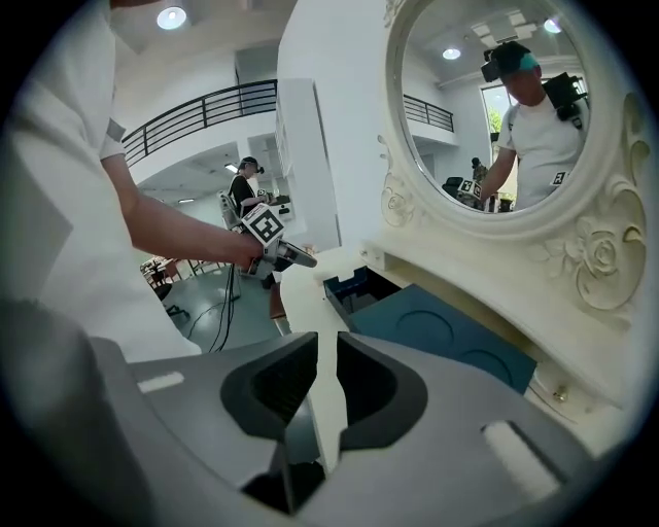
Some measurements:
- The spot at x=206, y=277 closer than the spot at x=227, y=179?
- Yes.
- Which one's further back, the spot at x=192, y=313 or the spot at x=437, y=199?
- The spot at x=192, y=313.
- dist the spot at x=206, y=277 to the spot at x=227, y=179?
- 257.1 cm.
